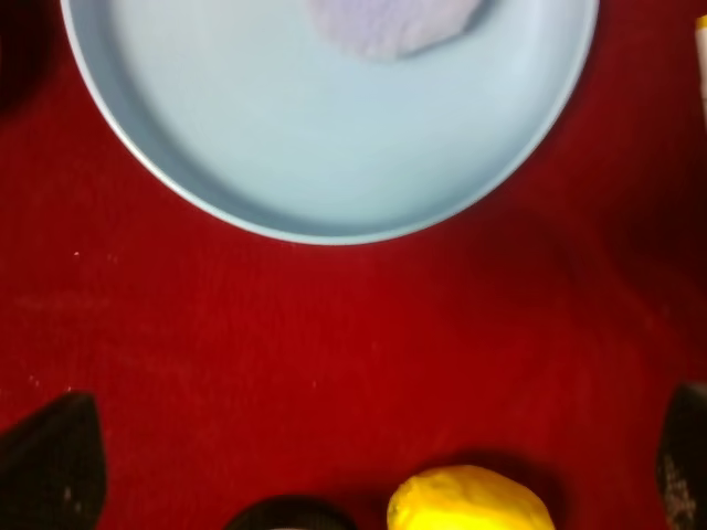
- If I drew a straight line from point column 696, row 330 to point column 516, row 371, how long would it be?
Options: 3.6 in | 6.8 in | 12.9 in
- 3.6 in
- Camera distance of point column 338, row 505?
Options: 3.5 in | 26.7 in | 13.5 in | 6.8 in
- 13.5 in
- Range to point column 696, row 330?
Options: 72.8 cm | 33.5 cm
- 33.5 cm
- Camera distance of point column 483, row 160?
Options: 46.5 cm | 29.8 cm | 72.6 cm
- 29.8 cm
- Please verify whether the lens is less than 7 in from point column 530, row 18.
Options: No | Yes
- No
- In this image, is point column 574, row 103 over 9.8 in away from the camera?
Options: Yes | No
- Yes
